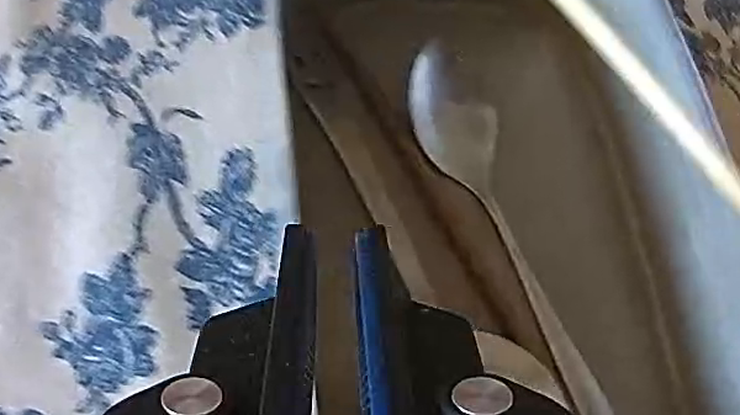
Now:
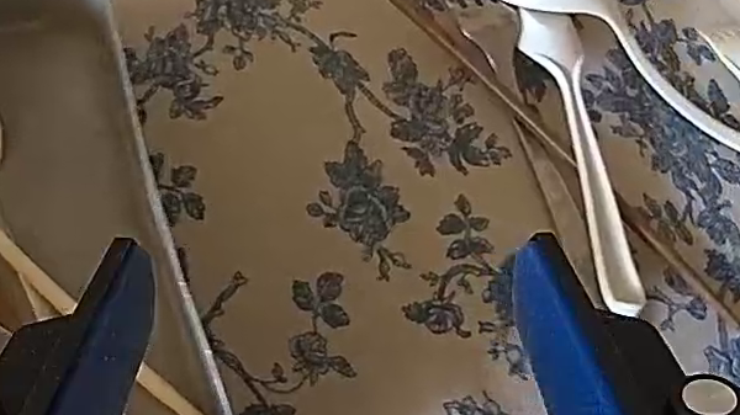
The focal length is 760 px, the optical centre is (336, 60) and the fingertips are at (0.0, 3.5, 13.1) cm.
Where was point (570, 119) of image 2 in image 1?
out of view
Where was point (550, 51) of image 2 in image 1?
out of view
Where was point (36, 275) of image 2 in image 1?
[544, 304]
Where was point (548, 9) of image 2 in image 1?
out of view
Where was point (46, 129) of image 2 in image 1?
[531, 134]
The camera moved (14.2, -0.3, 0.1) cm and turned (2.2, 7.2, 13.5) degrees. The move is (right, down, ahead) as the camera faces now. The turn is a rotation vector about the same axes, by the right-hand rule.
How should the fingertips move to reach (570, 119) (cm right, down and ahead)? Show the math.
Match in image 1: out of view, so can't triangulate
Estimated depth ≈ 26.4 cm
Right of the camera ≈ 8.4 cm
Down from the camera ≈ 2.1 cm
From the fingertips = (right, down, depth) - fingertips = (8.4, 2.1, 26.4) - (0.0, 3.5, 13.1) = (8.4, -1.4, 13.3) cm
If I closed now, would that point be between the fingertips? no
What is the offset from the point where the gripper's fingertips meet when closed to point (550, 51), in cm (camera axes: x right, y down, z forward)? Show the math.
Match in image 1: out of view, so can't triangulate
Estimated depth ≈ 28.0 cm
Right of the camera ≈ 8.1 cm
Down from the camera ≈ -0.4 cm
From the fingertips = (right, down, depth) - fingertips = (8.1, -0.4, 28.0) - (0.0, 3.5, 13.1) = (8.1, -3.9, 14.9) cm
If I closed now, would that point be between the fingertips? no
